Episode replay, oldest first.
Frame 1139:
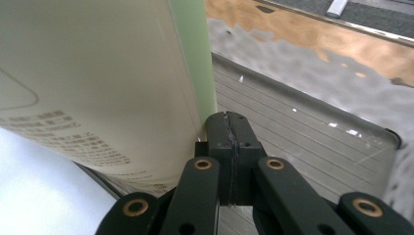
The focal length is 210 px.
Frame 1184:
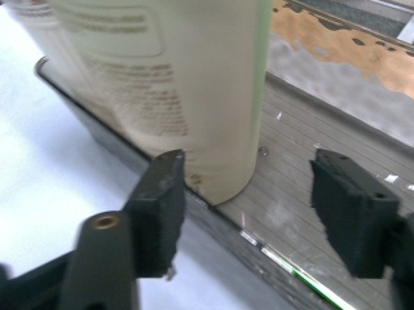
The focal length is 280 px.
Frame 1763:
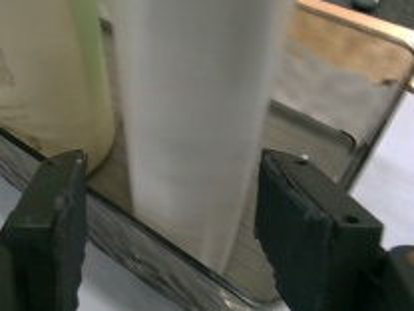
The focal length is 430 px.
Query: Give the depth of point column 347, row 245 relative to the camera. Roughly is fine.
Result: 3 inches
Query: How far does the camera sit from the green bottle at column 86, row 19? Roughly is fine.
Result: 7 inches
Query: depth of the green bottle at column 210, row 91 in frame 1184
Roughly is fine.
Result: 4 inches
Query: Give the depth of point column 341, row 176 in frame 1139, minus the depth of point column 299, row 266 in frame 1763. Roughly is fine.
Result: 3 inches
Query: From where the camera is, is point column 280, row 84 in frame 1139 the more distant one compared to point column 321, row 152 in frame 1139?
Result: yes
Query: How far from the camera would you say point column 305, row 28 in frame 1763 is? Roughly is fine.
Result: 10 inches
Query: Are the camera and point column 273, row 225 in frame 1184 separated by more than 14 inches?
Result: no
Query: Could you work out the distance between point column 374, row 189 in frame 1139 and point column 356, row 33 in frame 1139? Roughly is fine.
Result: 4 inches
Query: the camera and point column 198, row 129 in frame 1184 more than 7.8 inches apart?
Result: no
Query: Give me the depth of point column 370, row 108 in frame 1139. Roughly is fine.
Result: 6 inches
